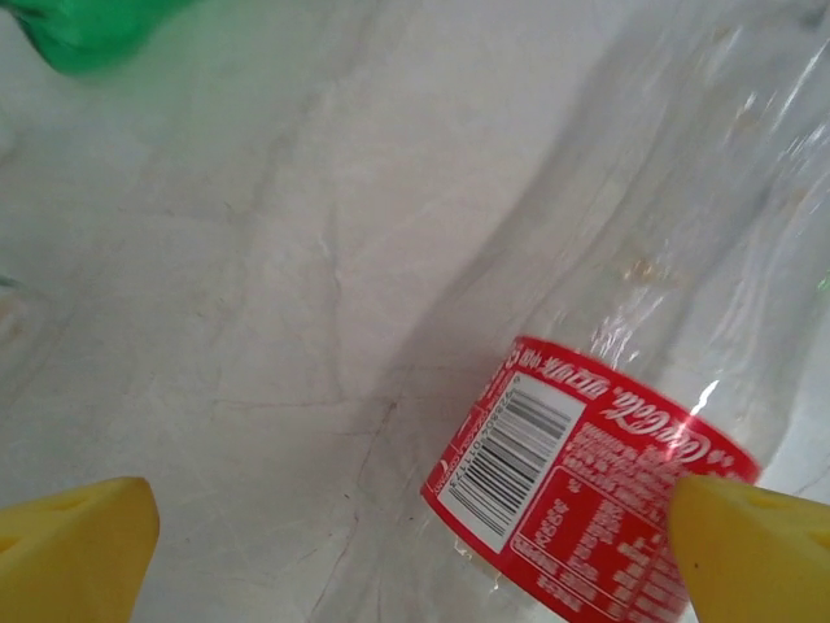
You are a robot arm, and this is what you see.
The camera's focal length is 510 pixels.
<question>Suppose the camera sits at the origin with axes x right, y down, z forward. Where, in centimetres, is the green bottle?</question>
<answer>[-10.0, -8.5, 15.5]</answer>
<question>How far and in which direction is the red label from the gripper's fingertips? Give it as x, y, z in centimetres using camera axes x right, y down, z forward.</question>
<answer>[2.8, -0.5, 0.3]</answer>
